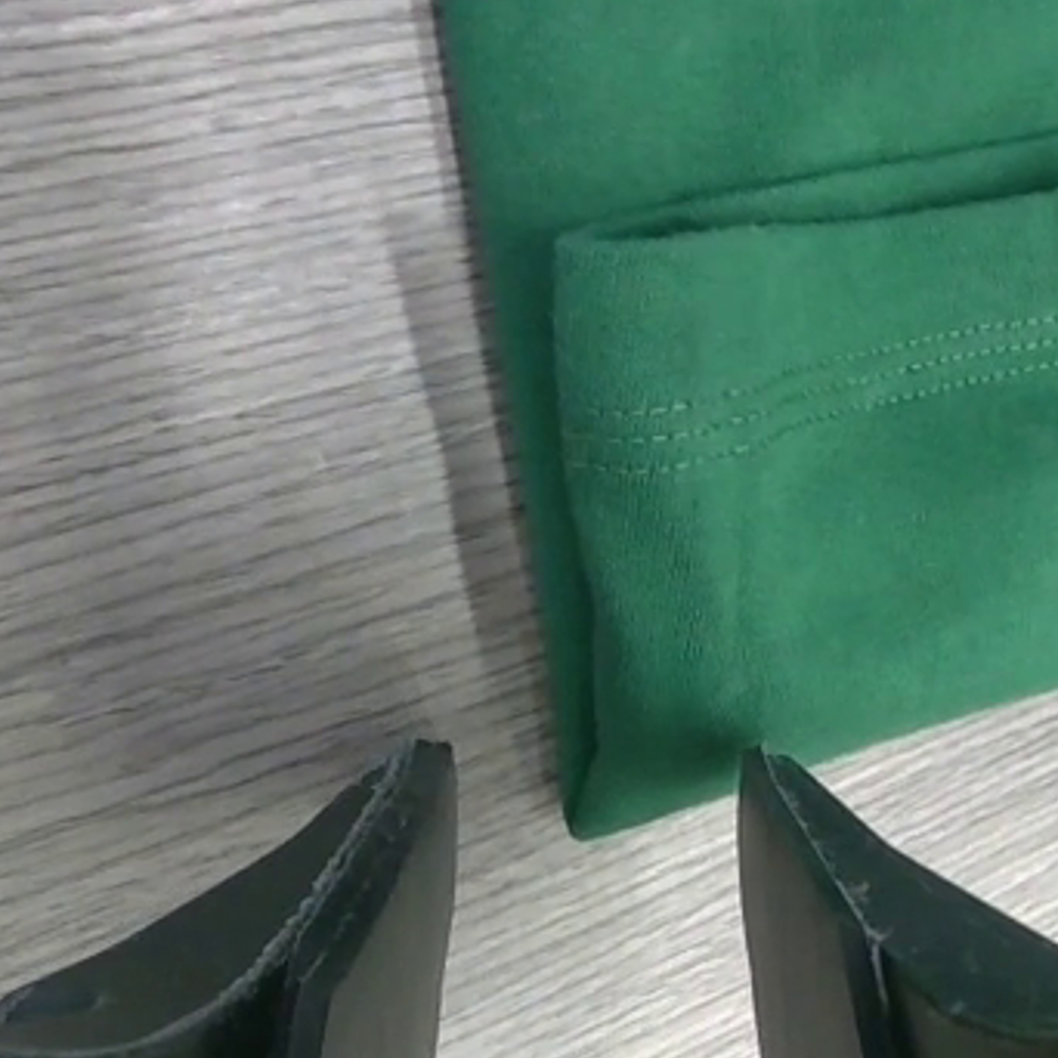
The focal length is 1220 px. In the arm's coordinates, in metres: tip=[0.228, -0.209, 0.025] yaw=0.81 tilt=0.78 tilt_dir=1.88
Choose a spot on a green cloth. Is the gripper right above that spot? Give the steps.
Green cloth: at (1028, 283)
Where the gripper would land: (573, 762)
Offset right in the picture ≈ 0.059 m
Offset up in the picture ≈ 0.061 m
Picture right, in the arm's axes = (cos(yaw), sin(yaw)) = (cos(0.81), sin(0.81)) = (0.689, 0.724)
Picture up, in the arm's axes = (-sin(yaw), cos(yaw)) = (-0.724, 0.689)
Move = offset right × picture right + offset up × picture up = 0.059 × (0.689, 0.724) + 0.061 × (-0.724, 0.689) = (-0.004, 0.085) m
Goal = tip + move = (0.228, -0.209) + (-0.004, 0.085) = (0.224, -0.124) m
Length of the move = √((-0.004)² + 0.085²) = 0.085 m
Lined up (within 0.02 m)? 0.085 ≥ 0.02, so no
